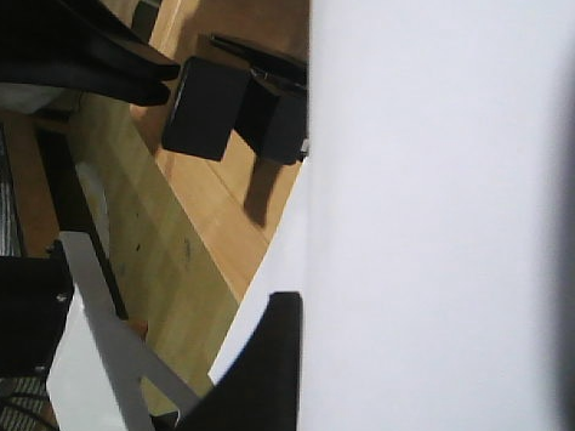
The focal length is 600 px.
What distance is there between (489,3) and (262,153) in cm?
13.6

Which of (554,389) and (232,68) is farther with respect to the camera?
(232,68)

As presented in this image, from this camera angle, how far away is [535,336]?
0.278ft

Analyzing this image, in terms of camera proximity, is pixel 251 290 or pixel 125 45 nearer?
pixel 125 45

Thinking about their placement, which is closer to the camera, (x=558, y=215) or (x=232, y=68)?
(x=558, y=215)

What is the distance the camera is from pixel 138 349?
1.512 feet

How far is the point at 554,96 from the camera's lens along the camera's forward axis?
0.264ft

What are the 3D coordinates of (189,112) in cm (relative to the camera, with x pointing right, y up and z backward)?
(-3.0, 3.2, -18.8)

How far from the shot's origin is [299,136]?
21.2 cm

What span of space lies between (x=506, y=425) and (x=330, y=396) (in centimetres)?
2.7

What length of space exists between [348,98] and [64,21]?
128 mm

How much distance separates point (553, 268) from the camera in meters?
0.08

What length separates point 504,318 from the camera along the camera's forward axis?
8.5 cm

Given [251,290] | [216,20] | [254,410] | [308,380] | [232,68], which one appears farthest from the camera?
[216,20]

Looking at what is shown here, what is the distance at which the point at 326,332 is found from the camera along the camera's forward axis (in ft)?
0.33

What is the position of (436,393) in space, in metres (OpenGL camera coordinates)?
(0.022, -0.027, -0.092)

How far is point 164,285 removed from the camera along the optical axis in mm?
1665

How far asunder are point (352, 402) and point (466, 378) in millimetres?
19

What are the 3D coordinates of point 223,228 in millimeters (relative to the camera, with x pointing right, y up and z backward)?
(-35, -7, -336)

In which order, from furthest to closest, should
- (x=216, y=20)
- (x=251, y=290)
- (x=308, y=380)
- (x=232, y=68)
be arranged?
1. (x=216, y=20)
2. (x=251, y=290)
3. (x=232, y=68)
4. (x=308, y=380)

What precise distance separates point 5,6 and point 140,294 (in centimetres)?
163.4

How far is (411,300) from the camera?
90mm
